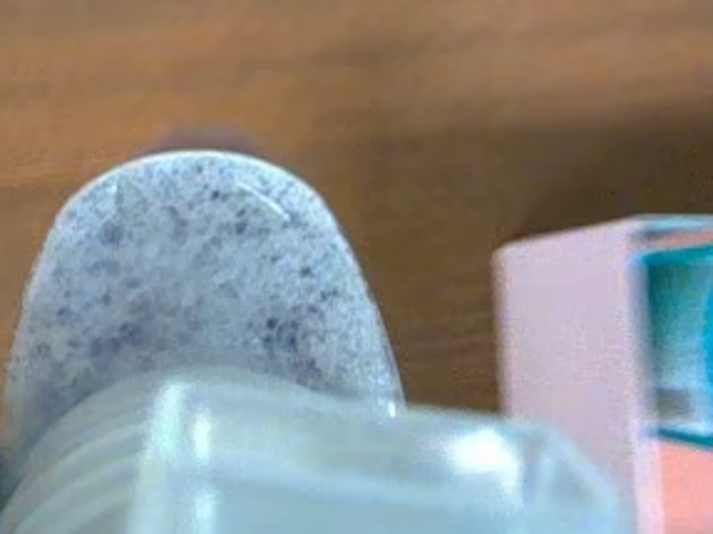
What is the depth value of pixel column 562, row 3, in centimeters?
39.3
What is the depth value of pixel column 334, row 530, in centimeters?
7.2
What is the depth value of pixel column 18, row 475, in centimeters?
8.3
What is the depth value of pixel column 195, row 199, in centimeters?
8.9
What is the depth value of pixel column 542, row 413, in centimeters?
32.8
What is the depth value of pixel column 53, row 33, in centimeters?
32.7
